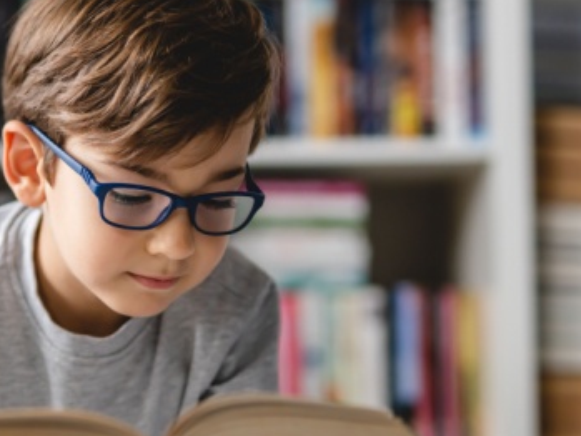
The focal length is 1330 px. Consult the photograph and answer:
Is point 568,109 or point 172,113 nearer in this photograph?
point 172,113

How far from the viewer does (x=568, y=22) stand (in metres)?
2.23

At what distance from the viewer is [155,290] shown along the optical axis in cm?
102

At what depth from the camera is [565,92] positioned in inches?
87.1

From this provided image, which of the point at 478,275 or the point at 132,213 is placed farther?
the point at 478,275

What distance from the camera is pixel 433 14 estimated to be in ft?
6.90

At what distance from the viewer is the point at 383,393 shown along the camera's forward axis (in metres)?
2.05

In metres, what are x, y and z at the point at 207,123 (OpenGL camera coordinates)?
(-0.06, 0.07, -0.97)

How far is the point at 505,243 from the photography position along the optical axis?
2026 mm

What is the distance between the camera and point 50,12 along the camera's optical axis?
42.7 inches

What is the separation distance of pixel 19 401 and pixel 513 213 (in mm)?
1049

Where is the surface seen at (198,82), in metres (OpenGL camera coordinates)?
(-0.07, 0.10, -0.98)

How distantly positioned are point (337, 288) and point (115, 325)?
0.87m

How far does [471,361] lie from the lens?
81.5 inches

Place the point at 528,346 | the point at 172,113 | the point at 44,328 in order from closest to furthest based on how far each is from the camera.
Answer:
the point at 172,113 < the point at 44,328 < the point at 528,346

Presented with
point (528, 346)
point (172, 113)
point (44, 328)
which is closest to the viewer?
point (172, 113)

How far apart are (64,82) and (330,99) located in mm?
1075

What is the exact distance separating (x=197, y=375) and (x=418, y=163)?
943mm

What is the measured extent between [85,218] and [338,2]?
1.14 m

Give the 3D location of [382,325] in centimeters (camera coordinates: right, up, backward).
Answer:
(14, -16, -205)

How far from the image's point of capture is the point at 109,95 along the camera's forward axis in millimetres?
992

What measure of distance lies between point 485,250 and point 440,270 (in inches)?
13.3

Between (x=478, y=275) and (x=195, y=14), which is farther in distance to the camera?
(x=478, y=275)
